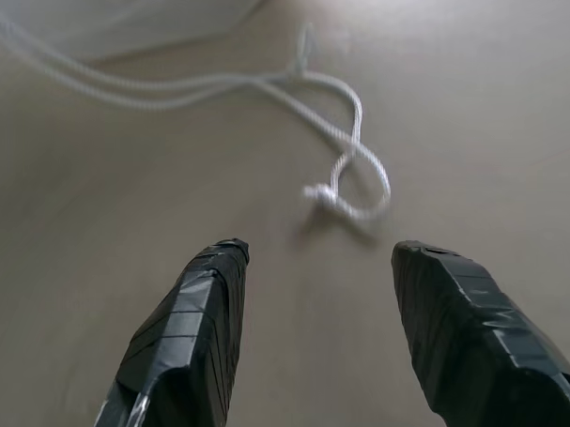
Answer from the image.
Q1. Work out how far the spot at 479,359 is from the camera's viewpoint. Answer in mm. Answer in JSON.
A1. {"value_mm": 59}

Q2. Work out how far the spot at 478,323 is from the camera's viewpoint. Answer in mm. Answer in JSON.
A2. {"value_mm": 61}

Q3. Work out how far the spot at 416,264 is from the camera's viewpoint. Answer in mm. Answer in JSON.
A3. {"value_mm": 85}

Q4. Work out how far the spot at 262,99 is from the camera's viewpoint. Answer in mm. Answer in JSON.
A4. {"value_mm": 203}

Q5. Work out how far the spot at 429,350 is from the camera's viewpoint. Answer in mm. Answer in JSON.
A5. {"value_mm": 73}

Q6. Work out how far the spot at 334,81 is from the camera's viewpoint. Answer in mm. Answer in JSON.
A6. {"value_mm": 206}

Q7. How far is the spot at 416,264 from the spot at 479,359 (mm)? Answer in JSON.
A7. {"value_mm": 28}

